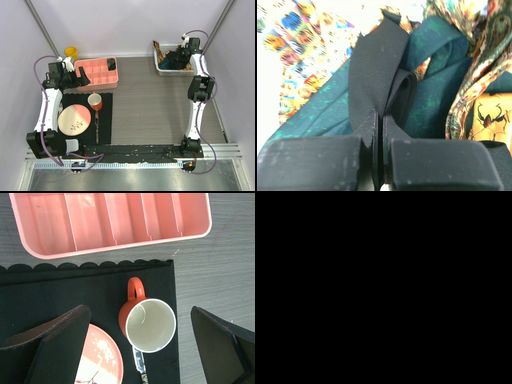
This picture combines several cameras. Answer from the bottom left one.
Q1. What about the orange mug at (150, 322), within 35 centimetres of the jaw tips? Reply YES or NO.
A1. YES

